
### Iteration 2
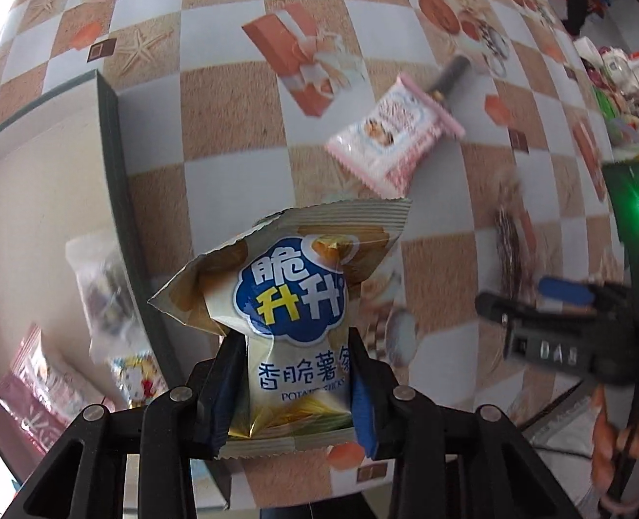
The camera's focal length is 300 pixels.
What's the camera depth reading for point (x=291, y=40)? 16.6cm
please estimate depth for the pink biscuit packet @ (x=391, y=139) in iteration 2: 16.4cm
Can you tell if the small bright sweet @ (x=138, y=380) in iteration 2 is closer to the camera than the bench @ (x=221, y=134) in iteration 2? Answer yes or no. yes

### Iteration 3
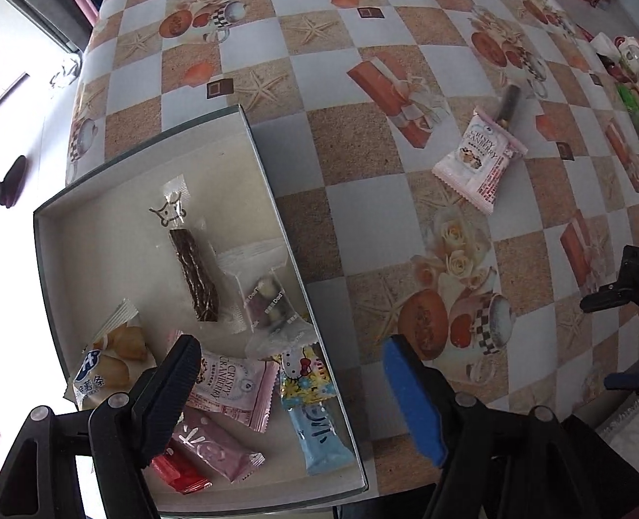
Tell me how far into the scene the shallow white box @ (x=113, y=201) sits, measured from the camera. 20.6cm
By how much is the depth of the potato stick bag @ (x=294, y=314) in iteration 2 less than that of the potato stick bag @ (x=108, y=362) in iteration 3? 7.0cm
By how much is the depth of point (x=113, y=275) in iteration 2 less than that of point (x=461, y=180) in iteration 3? 7.1cm
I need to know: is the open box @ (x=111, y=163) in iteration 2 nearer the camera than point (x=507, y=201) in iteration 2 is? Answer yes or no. yes
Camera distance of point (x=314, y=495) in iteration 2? 18.5cm
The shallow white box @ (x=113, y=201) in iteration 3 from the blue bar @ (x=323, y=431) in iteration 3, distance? 24.6cm
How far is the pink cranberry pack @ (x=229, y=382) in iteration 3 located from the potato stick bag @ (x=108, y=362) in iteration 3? 8.7cm
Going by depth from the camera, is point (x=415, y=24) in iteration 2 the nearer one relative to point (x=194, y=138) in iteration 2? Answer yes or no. no
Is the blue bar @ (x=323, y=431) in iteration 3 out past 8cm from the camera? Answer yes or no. yes
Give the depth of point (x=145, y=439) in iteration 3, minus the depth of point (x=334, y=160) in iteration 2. -11.8cm
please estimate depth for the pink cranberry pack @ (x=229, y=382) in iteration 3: 18.0cm
